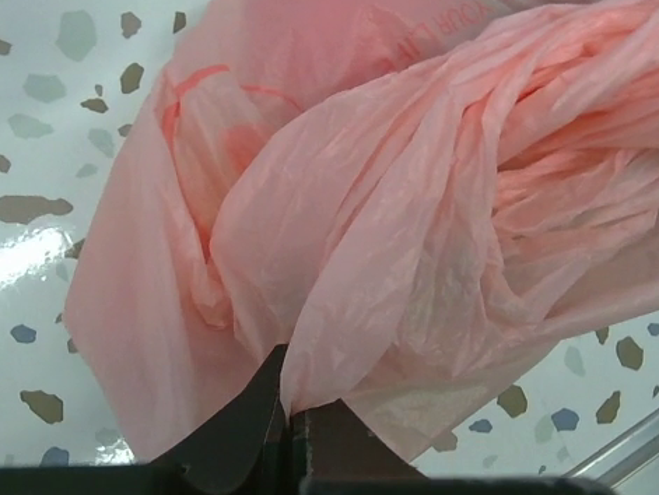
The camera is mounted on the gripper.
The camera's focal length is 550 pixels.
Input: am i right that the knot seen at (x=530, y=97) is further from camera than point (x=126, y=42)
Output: No
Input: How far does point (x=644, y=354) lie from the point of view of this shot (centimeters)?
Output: Roughly 28.2 centimeters
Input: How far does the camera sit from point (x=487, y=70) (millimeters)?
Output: Roughly 123 millimeters
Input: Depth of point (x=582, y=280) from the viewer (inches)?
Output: Roughly 5.4 inches
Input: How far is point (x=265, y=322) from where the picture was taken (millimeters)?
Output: Roughly 141 millimeters
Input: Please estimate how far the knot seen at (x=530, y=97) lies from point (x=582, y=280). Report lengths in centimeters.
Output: Roughly 4.8 centimeters
